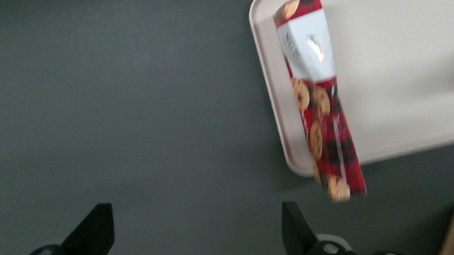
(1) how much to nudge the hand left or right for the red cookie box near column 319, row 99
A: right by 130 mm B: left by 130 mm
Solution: A
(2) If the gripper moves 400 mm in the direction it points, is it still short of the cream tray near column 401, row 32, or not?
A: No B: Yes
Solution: A
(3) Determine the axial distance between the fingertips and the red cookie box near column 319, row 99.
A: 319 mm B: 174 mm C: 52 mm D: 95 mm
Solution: B
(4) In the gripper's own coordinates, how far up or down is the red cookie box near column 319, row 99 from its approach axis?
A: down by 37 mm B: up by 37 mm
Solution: B
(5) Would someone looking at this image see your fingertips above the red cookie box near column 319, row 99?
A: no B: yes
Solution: A
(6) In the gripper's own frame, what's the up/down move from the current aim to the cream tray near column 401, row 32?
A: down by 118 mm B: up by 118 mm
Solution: B
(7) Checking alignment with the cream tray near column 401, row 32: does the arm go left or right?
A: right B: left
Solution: A
